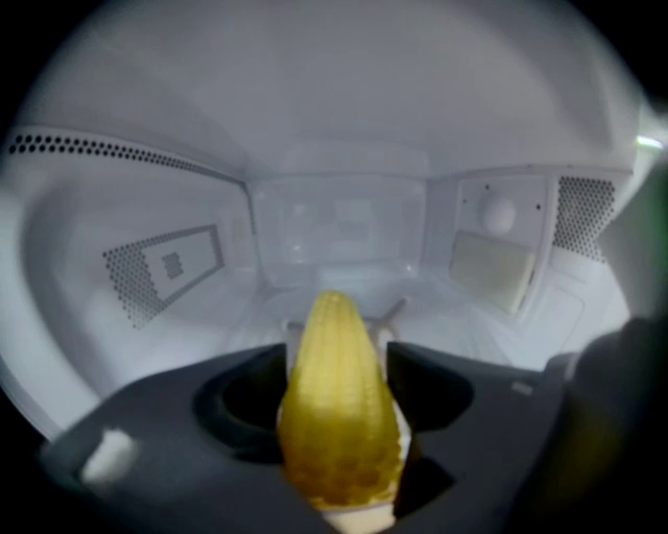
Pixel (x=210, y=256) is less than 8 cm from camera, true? Nope
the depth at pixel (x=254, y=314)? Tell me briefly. 18.0 cm or so.
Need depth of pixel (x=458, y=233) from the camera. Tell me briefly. Around 17.5 cm.
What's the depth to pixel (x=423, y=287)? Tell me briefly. I'd say 23.1 cm.
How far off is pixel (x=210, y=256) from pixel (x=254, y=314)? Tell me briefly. Just about 8.7 cm.
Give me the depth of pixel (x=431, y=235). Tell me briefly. Estimated at 23.0 cm.
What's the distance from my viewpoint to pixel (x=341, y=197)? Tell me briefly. Around 22.4 cm.
